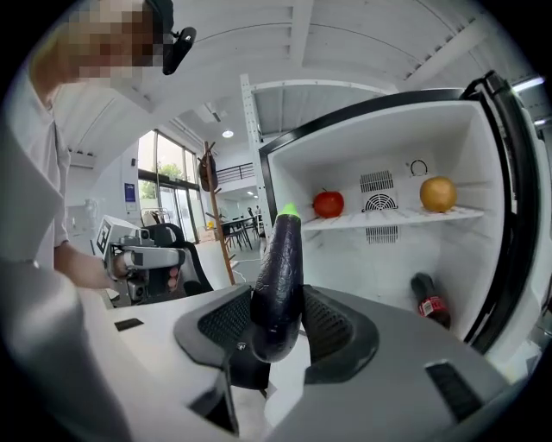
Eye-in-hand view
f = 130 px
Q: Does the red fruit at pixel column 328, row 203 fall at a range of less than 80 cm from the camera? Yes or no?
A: yes
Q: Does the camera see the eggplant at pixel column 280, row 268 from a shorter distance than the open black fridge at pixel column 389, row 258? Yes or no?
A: yes
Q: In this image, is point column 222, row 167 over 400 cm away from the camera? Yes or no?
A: yes
